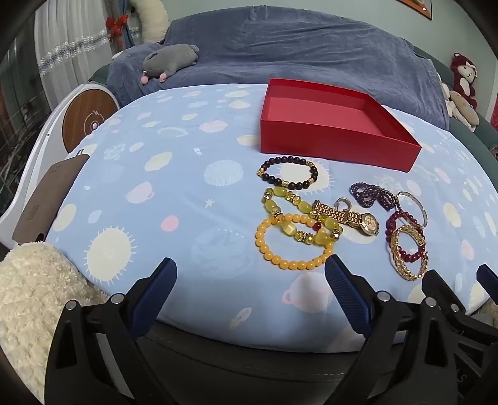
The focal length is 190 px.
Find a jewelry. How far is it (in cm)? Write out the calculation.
Pixel: (280, 159)
Edge pixels: (261, 165), (317, 178)
Apparent size = √((317 − 261)² + (178 − 165)²) = 57 px
Physical size ≈ 6.7 cm
Distance from the camera = focal length × physical size ÷ apparent size = 190 × 6.7 ÷ 57 = 22.3 cm
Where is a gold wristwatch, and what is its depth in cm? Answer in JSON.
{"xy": [365, 221], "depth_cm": 16.1}
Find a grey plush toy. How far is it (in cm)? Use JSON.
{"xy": [163, 62], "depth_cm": 81.8}
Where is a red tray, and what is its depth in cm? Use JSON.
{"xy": [339, 134], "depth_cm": 20.5}
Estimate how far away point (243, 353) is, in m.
0.105
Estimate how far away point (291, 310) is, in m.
0.122
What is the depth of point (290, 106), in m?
0.355
